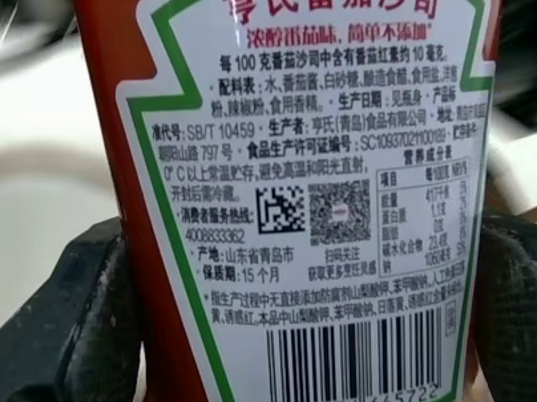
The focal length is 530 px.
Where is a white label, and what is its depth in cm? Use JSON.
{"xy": [321, 202], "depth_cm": 6.3}
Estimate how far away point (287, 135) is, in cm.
6.1
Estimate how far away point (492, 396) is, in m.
0.08
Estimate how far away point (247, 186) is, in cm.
6.3
